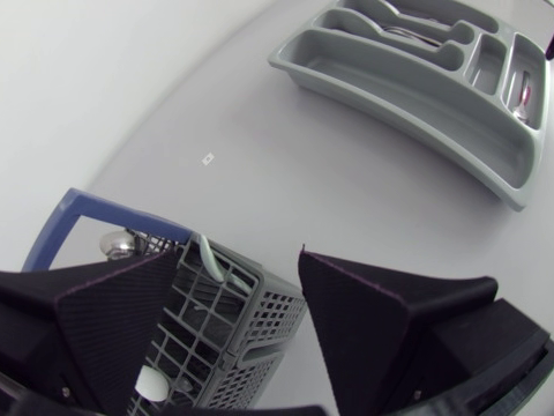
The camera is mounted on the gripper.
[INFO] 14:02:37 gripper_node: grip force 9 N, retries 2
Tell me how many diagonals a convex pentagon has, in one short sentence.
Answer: A convex pentagon has five diagonals.
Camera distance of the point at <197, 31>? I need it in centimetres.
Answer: 46.9 centimetres
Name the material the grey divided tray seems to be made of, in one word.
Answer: Plastic
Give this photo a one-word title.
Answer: Cutlery
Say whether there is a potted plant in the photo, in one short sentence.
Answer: No, there is no potted plant in the photo.
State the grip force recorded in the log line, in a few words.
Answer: 9 N
